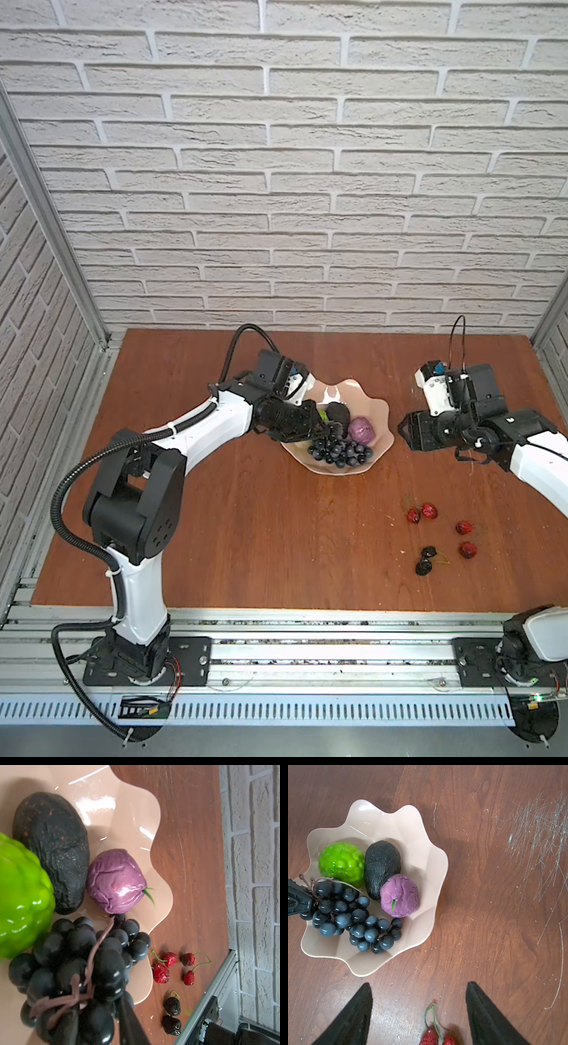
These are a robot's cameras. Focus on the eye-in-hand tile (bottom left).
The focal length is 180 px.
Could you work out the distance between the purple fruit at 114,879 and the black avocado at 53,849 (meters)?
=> 0.056 m.
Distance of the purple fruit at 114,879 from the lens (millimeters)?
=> 153 mm.
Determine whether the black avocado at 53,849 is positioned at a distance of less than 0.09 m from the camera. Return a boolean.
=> False
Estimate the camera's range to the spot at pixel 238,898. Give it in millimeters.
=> 662 mm.
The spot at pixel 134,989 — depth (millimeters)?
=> 183 mm.
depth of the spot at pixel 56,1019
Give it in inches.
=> 2.9 in.
